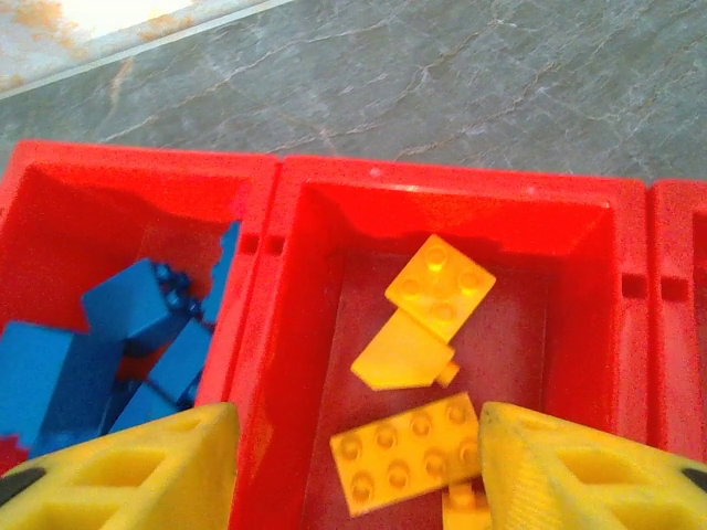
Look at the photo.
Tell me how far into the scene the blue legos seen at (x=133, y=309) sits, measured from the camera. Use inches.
7.8 in.
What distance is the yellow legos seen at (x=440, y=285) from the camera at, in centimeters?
The camera is 17.0 cm from the yellow legos seen at (x=440, y=285).
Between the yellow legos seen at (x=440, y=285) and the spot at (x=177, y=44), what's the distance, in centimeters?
That's roughly 25.1 cm.
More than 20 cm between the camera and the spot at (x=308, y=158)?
nope
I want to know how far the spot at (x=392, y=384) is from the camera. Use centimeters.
Around 16.7 cm.
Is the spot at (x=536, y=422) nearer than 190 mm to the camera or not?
yep
